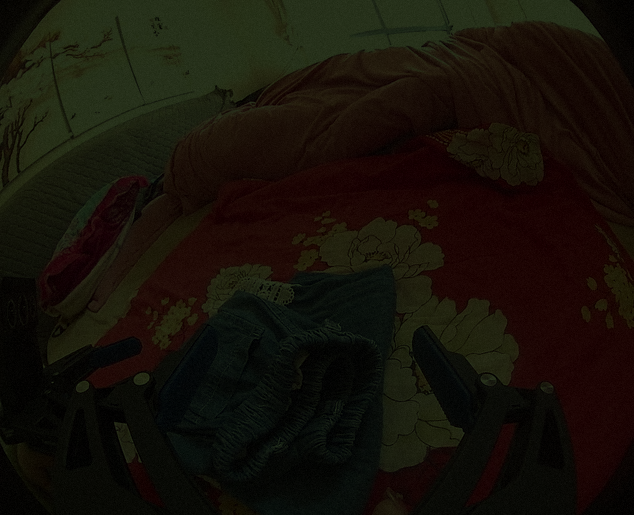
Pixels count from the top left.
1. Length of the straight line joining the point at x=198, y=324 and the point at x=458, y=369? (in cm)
around 29.8 centimeters
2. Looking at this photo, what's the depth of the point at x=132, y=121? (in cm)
around 95.5 centimeters
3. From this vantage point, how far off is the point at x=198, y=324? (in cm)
around 28.4 centimeters
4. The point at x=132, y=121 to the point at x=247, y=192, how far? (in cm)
around 121.8 centimeters
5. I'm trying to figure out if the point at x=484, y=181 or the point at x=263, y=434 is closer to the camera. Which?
the point at x=263, y=434
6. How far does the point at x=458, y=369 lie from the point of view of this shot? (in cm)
around 7.0 centimeters
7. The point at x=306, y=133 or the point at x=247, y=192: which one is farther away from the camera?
the point at x=247, y=192
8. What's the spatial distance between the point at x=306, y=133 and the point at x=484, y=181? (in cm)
around 35.4 centimeters
